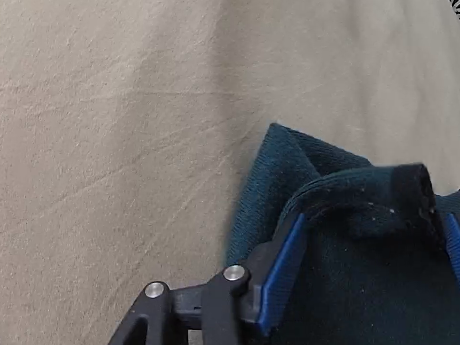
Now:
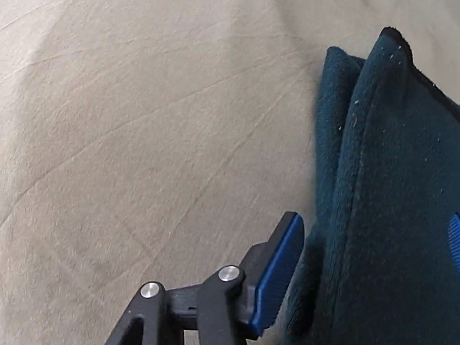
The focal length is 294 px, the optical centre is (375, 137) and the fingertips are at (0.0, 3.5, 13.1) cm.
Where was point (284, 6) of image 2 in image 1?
[229, 36]
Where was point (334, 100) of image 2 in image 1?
[256, 223]
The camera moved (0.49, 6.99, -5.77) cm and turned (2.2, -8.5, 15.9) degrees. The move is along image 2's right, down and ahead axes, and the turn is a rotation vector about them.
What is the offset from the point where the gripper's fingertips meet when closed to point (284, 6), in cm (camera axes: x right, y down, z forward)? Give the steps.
Same point in image 1: (229, 36)
Lens distortion: too large to triangulate
Estimated depth ≈ 19.1 cm
Right of the camera ≈ -6.6 cm
Down from the camera ≈ -9.6 cm
From the fingertips = (right, down, depth) - fingertips = (-6.6, -9.6, 19.1) - (0.0, 3.5, 13.1) = (-6.6, -13.1, 6.0) cm
Would closing now pinch that exact spot? no
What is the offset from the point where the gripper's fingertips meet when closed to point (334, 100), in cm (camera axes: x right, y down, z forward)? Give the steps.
Same point in image 1: (256, 223)
Lens distortion: noticeable, but triangulation still works here
Corrected for the turn = (256, 223) rotated by (-2.2, 8.5, -15.9) degrees = (331, 254)
Disparity in y = 254 - 100 = 154 px
Pixels from centre = 254 - 137 = 117 px
Depth = (focal length * move down - pixels from centre * move ahead) / disparity = (294 * 6.99 - 117 * (-5.77)) / 154 = (2055.06 - (-675.09)) / 154 = 2730.15 / 154 = 17.7 cm
Right of the camera = (x - centre x) * depth / focal length = (334 - 375) * 17.7 / 294 = -2.5 cm
Down from the camera = (y - centre y) * depth / focal length = (100 - 137) * 17.7 / 294 = -2.2 cm
From the fingertips = (right, down, depth) - fingertips = (-2.5, -2.2, 17.7) - (0.0, 3.5, 13.1) = (-2.5, -5.7, 4.6) cm
Would closing now pinch that exact spot? no
